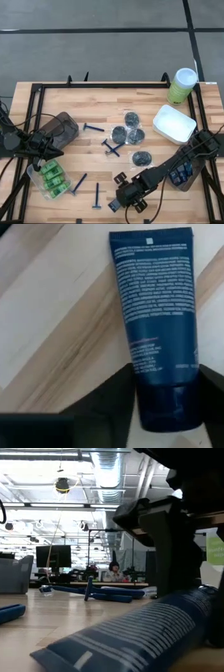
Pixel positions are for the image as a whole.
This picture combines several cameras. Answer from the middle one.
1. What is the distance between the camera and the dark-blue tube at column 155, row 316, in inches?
3.4 inches
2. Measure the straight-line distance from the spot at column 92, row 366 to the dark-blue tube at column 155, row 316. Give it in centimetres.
4.1 centimetres
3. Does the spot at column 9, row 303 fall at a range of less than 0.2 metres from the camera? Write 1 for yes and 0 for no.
1
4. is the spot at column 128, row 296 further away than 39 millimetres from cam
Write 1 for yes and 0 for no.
1
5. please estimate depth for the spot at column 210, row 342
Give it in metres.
0.100 metres
